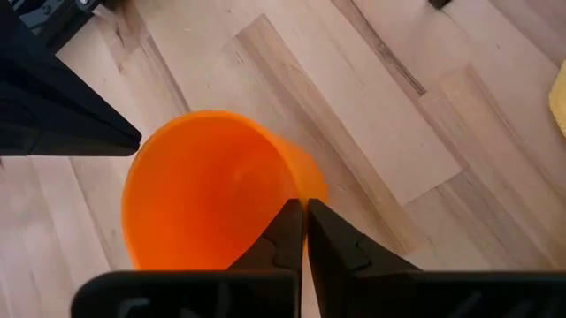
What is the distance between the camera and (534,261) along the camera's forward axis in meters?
0.155

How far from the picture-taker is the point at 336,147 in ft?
0.643

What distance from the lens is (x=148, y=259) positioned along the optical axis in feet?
0.428

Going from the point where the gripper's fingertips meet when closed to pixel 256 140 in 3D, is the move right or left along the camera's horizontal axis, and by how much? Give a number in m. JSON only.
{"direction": "left", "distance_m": 0.027}

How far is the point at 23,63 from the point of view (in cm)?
9.7

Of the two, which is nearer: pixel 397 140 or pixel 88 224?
pixel 397 140

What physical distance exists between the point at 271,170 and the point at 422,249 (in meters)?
0.103

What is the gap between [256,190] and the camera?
187 millimetres

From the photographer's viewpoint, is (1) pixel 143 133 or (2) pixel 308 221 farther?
(1) pixel 143 133

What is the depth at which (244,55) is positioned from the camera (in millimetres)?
227

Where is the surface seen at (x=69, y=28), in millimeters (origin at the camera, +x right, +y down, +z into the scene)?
(-214, -134, 288)

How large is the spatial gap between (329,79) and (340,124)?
3.4 centimetres

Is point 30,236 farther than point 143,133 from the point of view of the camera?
Yes

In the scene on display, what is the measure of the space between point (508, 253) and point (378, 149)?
0.091 meters

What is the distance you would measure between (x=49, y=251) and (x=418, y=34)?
369mm

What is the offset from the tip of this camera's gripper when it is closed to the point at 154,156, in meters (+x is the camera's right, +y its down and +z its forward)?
(-0.072, -0.021, 0.028)

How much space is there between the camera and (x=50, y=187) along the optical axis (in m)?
0.286

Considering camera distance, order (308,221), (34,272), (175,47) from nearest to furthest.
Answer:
(308,221), (175,47), (34,272)

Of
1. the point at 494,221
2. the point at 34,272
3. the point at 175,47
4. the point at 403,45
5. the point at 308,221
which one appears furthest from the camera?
the point at 34,272

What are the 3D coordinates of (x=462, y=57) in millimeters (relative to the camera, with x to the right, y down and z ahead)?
(111, -64, 176)

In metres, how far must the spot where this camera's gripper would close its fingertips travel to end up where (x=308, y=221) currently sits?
0.015

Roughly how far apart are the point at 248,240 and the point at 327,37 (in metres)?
0.150

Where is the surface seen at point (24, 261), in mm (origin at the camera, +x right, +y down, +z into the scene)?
(-259, 101, 288)

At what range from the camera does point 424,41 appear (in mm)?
184

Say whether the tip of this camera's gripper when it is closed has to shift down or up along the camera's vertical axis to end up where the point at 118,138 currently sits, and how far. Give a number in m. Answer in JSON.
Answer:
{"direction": "up", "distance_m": 0.028}

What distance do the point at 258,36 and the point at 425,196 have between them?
0.546 feet

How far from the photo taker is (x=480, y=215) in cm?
16.5
